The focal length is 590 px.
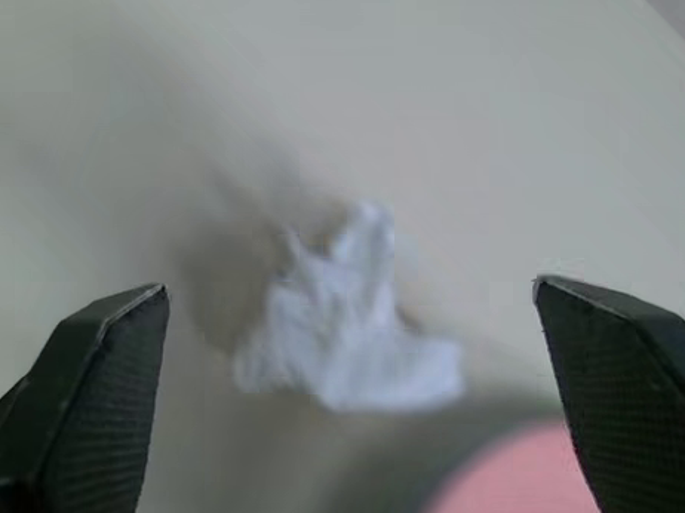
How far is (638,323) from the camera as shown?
0.076 meters

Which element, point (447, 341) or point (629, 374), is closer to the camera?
point (629, 374)

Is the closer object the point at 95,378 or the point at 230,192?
the point at 95,378

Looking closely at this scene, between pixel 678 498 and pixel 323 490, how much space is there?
0.373 ft

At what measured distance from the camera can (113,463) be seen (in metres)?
0.070

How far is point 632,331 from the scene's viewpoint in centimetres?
7.5

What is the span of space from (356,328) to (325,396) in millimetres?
21

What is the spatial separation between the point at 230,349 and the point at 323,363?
0.028 metres

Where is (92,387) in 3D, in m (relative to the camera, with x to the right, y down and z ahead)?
(-0.028, 0.015, 0.064)

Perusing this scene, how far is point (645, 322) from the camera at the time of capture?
3.00 inches

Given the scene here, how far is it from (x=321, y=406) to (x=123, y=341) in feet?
0.358

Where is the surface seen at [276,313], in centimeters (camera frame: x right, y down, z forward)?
(-1.9, 1.6, 16.5)

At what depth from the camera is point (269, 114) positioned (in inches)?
8.32

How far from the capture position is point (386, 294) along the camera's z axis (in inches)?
7.23

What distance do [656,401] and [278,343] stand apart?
10.6 cm

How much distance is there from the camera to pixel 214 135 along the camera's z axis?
196 mm

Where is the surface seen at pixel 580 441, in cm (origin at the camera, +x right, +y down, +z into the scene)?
(3.6, 2.8, 9.1)

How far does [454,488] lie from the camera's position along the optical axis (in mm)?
167

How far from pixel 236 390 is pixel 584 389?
0.102 m

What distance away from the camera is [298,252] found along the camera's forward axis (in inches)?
7.67

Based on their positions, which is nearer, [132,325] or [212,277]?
[132,325]
